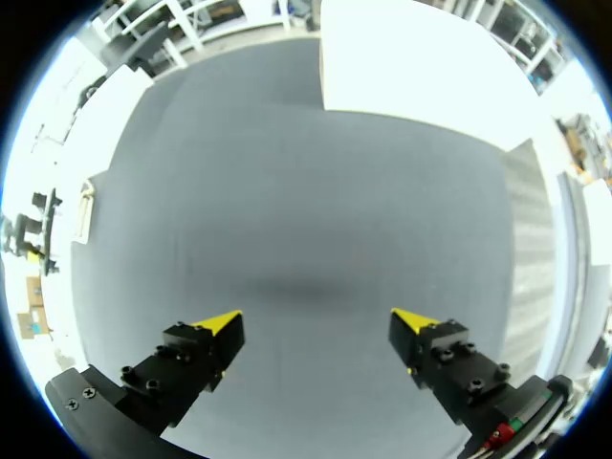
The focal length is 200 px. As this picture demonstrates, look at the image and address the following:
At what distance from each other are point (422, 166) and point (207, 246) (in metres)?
0.320

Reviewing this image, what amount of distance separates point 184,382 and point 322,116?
0.329 meters

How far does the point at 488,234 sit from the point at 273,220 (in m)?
0.318

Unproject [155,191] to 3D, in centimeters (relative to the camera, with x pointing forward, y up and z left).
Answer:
(27.4, 8.2, 28.8)

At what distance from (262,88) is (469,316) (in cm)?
50.4

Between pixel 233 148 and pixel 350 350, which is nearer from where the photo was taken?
pixel 350 350

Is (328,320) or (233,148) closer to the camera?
(328,320)

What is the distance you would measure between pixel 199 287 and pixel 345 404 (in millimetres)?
265

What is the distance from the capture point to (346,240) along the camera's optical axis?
0.242 m

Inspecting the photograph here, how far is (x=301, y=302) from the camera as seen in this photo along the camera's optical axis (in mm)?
236

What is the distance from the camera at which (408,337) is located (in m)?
0.084

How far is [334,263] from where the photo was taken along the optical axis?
0.786 feet

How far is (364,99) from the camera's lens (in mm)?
240

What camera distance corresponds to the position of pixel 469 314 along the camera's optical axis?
0.708 ft

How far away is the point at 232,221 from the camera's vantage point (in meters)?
0.255

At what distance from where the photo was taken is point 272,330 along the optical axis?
0.764 feet

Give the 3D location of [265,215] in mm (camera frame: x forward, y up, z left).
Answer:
(253, 28, 64)

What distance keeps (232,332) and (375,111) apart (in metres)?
0.328

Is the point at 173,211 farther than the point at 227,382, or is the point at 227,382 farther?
the point at 173,211

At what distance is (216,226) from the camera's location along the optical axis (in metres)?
0.256

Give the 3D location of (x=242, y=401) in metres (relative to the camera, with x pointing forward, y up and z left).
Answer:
(0.219, -0.248, 0.112)
